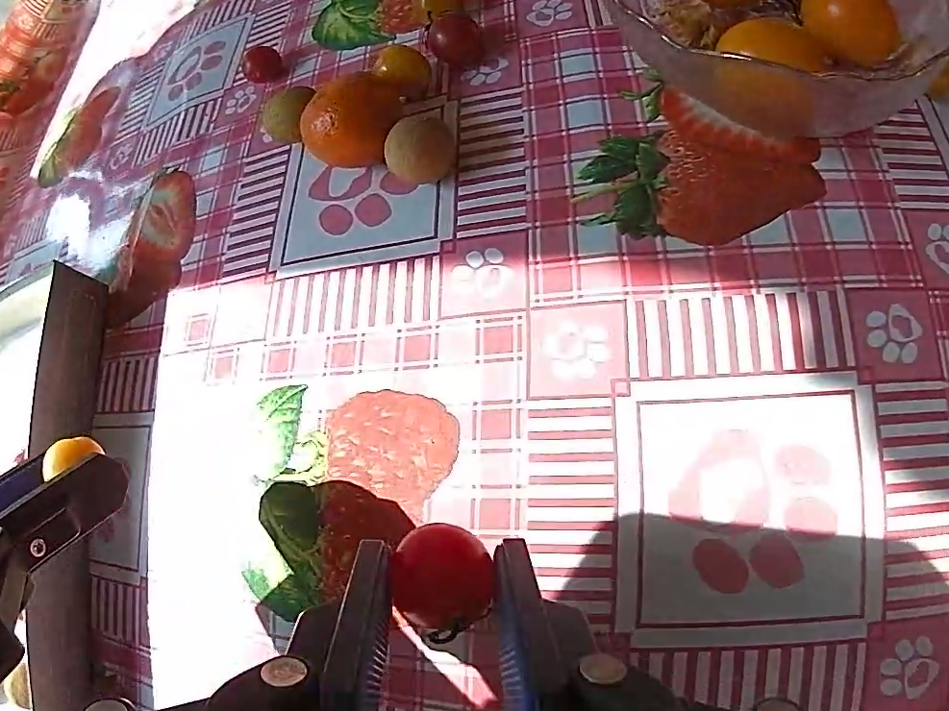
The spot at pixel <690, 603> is 0.0 cm above the table.
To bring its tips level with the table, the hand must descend 3.9 cm.
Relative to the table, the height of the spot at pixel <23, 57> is 3.1 cm.
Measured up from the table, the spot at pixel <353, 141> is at 2.0 cm.
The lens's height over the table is 16.4 cm.
